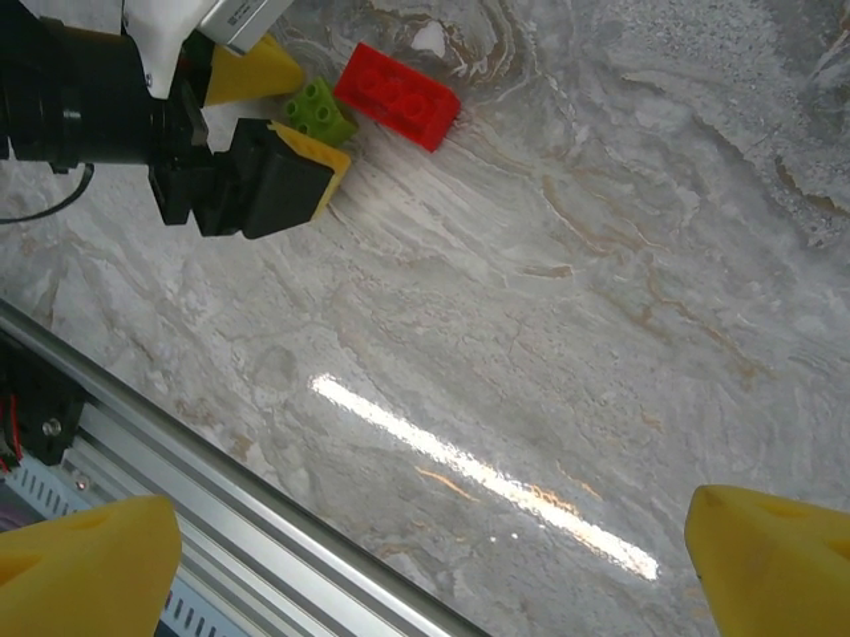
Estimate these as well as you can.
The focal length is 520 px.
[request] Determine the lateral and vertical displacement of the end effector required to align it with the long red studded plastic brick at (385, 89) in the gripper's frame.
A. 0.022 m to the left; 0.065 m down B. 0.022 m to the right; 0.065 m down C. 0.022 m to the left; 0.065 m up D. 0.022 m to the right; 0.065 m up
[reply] C. 0.022 m to the left; 0.065 m up
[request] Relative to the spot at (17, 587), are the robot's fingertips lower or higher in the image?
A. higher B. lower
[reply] A. higher
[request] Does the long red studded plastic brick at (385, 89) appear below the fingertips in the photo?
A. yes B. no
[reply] B. no
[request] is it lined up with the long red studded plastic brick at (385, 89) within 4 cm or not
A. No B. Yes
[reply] A. No
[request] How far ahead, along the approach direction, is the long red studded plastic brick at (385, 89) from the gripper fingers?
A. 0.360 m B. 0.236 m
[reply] B. 0.236 m
